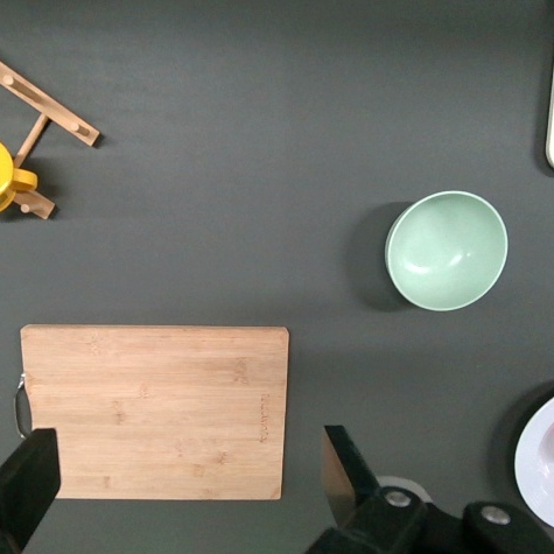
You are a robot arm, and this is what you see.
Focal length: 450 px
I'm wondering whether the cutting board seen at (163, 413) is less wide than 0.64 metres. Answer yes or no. Yes.
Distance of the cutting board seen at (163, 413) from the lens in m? 0.580 metres.
